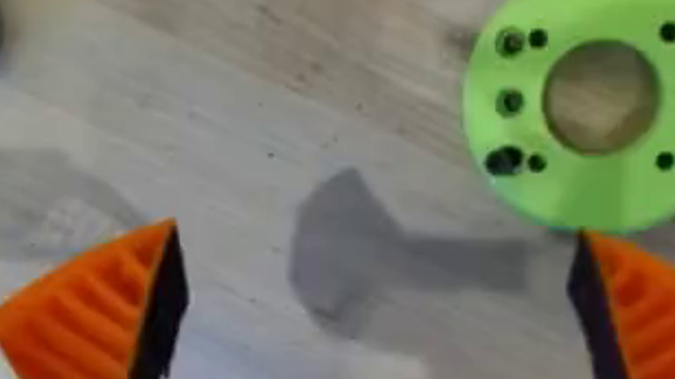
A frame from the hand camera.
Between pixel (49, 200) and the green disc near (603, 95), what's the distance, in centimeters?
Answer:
22.4 centimeters
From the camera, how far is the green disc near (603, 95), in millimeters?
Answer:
276 millimeters
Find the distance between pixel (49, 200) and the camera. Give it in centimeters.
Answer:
33.8 centimeters
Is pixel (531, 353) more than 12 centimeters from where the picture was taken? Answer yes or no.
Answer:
Yes
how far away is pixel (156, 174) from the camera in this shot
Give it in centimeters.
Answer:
32.5 centimeters
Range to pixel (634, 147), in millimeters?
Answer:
261 millimeters
